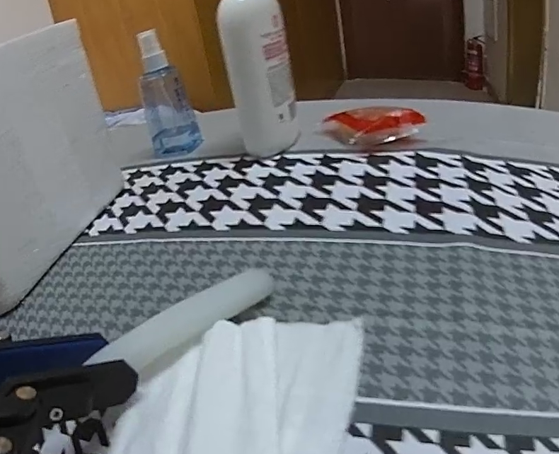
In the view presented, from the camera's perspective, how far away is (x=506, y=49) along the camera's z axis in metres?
2.32

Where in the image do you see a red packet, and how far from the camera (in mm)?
(373,124), 332 mm

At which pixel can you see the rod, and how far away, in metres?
(195, 317), 0.181 metres

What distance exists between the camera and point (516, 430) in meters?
0.12

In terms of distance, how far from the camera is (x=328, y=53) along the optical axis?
3.11m

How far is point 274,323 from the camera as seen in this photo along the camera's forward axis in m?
0.18

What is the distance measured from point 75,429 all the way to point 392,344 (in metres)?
0.14

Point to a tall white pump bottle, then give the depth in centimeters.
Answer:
[259, 66], 32.2 centimeters

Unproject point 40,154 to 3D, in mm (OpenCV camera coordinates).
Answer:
(-164, -59, 269)

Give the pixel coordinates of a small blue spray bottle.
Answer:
[167, 101]

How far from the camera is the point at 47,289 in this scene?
0.26 metres

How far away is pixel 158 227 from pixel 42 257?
8.5 cm

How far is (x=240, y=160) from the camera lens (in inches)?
14.50

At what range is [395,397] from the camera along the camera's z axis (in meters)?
0.15

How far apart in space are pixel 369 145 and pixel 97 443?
286 millimetres

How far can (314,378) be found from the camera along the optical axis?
0.16 meters

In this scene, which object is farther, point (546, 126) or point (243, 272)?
point (546, 126)

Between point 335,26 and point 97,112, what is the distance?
3.48 m

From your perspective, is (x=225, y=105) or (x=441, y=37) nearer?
(x=225, y=105)

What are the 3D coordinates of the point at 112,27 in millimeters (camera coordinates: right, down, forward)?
(-588, -755, 1380)
